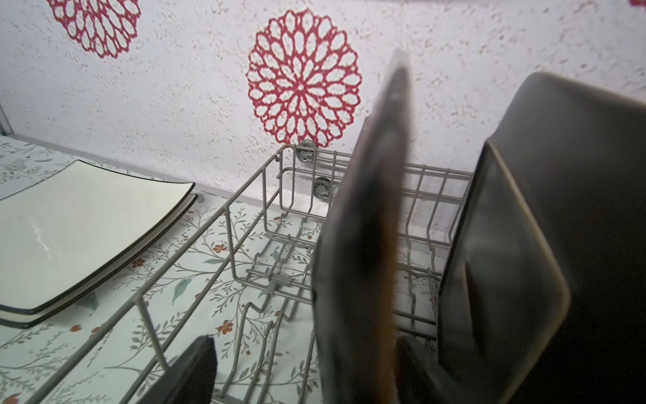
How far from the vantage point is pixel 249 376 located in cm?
20.7

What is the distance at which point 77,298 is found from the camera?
218 millimetres

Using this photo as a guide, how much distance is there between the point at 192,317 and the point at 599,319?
0.27m

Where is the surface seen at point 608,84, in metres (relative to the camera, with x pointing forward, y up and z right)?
(0.283, 0.110, 0.285)

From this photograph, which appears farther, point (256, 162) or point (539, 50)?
point (256, 162)

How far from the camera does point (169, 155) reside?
0.48 m

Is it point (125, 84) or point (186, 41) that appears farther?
point (125, 84)

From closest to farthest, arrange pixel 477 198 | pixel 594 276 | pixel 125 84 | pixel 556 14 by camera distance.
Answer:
pixel 594 276
pixel 477 198
pixel 556 14
pixel 125 84

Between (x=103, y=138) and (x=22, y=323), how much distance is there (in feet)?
1.44

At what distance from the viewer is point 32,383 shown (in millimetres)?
183

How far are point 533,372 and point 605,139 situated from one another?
71 millimetres

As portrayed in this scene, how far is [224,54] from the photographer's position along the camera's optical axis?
0.37 m

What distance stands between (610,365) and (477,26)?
32.0 cm

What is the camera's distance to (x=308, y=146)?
393 mm

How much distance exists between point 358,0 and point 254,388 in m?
0.38

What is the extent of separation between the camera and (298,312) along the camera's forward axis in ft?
0.85

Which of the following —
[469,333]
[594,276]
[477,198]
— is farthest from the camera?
[477,198]

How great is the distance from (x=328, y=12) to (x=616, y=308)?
1.154 feet

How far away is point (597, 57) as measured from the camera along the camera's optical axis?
0.28m

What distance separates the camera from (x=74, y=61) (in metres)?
0.45

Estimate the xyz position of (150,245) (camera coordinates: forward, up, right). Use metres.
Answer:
(0.288, -0.046, -0.199)

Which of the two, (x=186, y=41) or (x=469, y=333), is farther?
(x=186, y=41)

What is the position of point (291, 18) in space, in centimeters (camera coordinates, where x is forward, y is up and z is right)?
(33.1, 21.8, -4.1)
